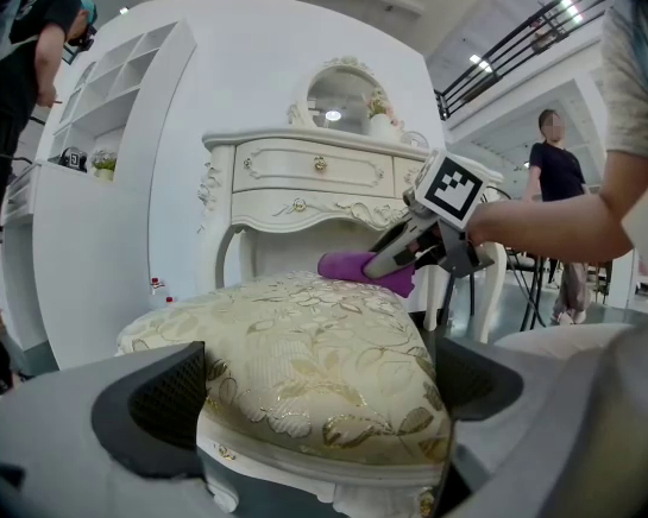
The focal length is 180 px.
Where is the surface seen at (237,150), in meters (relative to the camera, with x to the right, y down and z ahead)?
(-0.208, -0.260, 0.368)

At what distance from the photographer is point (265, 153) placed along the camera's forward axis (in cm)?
35.6

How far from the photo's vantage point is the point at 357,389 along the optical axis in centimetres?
6.9

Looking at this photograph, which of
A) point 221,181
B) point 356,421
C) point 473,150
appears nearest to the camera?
point 356,421

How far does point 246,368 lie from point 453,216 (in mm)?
223

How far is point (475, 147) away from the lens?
2.429 metres

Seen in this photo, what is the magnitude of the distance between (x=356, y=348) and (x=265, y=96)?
1101 millimetres

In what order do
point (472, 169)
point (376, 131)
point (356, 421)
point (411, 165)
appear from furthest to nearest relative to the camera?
point (376, 131) → point (411, 165) → point (472, 169) → point (356, 421)

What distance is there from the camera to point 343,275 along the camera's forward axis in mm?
273

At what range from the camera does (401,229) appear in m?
0.262

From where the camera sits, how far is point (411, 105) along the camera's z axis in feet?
2.633

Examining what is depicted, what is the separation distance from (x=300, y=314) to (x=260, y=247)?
0.697m

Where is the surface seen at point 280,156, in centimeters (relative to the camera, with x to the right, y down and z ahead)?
(-9.8, -22.7, 35.9)

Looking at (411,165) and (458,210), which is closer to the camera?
(458,210)

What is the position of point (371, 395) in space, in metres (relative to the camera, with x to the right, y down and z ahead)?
(0.020, 0.059, 0.066)

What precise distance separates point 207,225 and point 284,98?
2.649 ft

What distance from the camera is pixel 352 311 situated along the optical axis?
0.150m

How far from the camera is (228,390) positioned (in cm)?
6.7

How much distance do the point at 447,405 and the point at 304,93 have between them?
1125 mm

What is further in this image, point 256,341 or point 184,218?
point 184,218

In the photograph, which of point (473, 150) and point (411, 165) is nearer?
point (411, 165)

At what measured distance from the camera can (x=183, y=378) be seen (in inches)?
2.55

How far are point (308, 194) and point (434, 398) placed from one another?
1.290 ft
